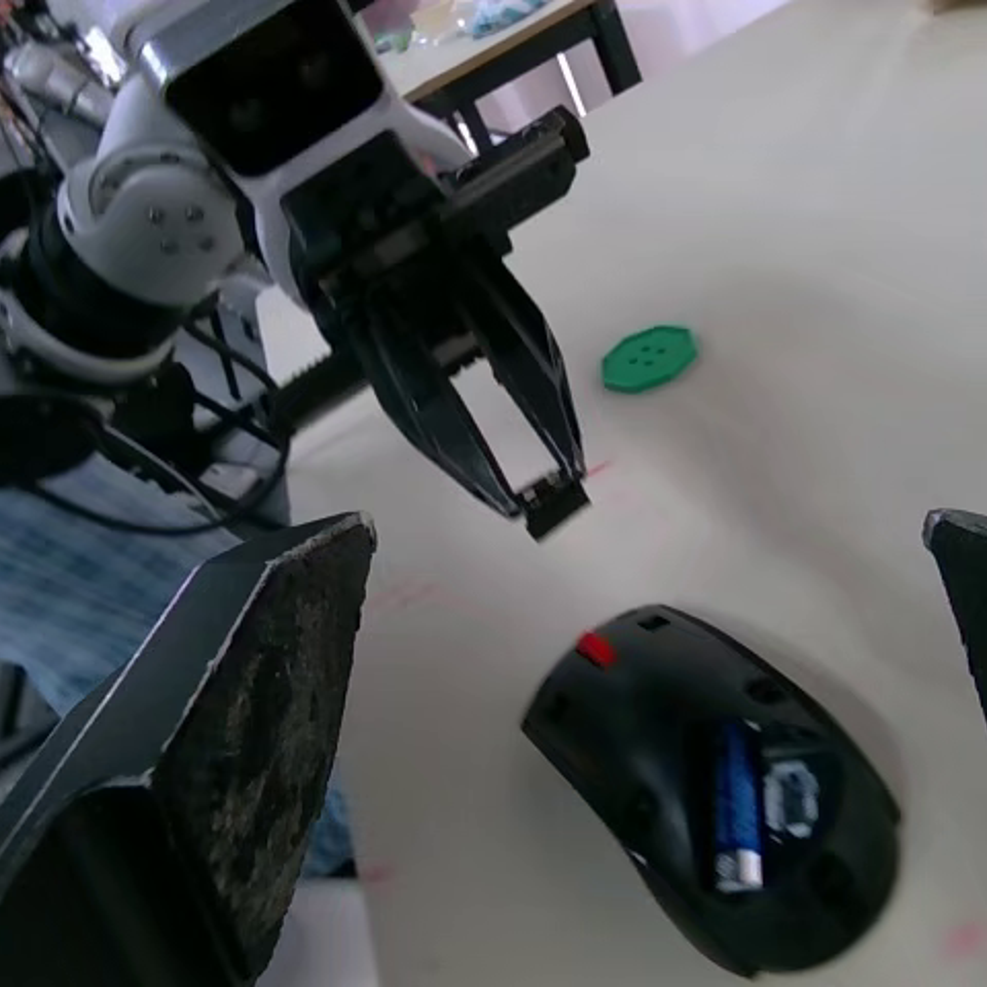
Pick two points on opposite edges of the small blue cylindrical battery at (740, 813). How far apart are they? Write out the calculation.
Physical span ≈ 3.5 cm
Edge pixels: (740, 722), (740, 891)
Span in the image = 891 - 722 = 169 px
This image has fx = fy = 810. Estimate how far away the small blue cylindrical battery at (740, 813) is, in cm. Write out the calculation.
Distance = focal length · physical span / span in the image = 810 · 3.5 / 169 = 16.8 cm
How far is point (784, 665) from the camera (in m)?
0.23
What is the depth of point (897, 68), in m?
0.52
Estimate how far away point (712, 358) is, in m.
0.35
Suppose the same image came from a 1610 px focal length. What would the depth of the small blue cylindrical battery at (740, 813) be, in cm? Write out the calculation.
Distance = focal length · physical span / span in the image = 1610 · 3.5 / 169 = 33.3 cm
